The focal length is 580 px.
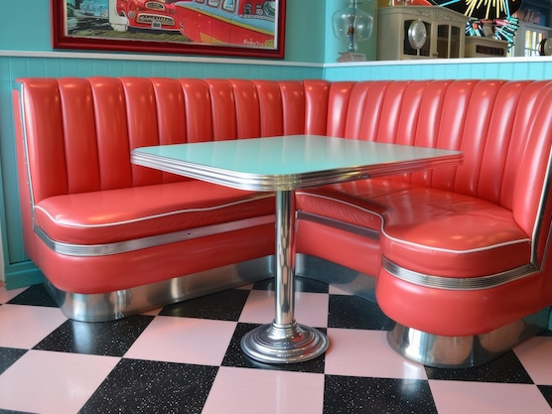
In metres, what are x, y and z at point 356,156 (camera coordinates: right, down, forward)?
(0.30, -0.19, 2.19)

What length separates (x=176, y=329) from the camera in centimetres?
252

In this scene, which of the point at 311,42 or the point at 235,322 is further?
the point at 311,42

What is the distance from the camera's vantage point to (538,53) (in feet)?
27.7

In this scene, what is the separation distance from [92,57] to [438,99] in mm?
1822

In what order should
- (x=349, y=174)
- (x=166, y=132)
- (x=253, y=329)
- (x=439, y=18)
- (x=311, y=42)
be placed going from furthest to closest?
(x=439, y=18) > (x=311, y=42) > (x=166, y=132) > (x=253, y=329) > (x=349, y=174)

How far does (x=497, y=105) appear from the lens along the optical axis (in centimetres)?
263

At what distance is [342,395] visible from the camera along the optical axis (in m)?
1.98

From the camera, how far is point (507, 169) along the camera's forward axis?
254 centimetres

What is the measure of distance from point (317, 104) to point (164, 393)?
81.4 inches

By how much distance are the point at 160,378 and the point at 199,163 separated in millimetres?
788

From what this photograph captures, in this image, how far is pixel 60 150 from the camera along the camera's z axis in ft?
9.10

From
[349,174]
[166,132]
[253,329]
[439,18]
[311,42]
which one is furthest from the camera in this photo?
[439,18]

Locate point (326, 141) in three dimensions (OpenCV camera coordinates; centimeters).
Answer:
(24, -31, 275)

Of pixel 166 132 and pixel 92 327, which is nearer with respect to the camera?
pixel 92 327

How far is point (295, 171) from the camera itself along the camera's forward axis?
1.82 m

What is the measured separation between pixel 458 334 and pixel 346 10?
249 cm

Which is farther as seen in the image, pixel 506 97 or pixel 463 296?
pixel 506 97

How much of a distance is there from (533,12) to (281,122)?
22.6 ft

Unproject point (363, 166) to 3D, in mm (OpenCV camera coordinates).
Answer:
(296, -137, 1963)

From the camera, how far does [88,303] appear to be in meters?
2.57

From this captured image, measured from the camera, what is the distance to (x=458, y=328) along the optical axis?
209 cm

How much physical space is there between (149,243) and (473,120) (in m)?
1.60
